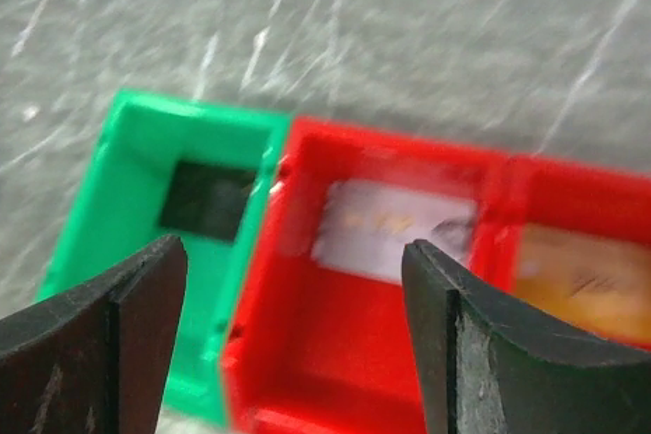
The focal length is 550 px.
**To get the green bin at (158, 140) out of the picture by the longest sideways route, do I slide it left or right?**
right

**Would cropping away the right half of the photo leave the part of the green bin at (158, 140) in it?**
yes

